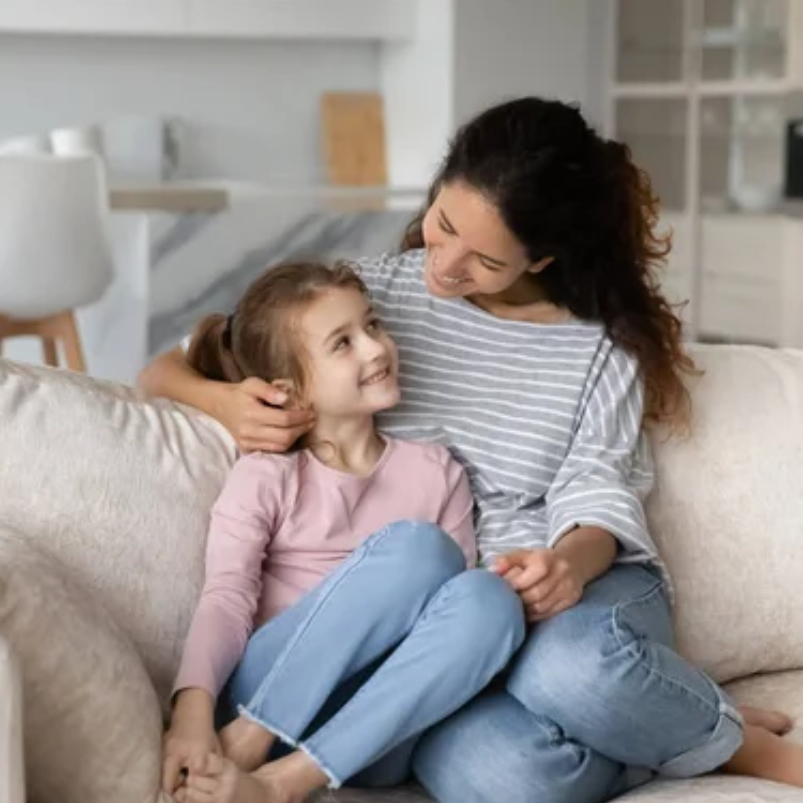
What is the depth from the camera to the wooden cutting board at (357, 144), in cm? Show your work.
Opposite edges: (353, 91), (353, 186)
Actual size across the line of sight ≈ 33.2 cm
Apparent size = 186 - 91 = 95 px
Focal length ≈ 1990 px
Depth = focal length * actual size / apparent size = 1990 * 33.2 / 95 = 695.5 cm
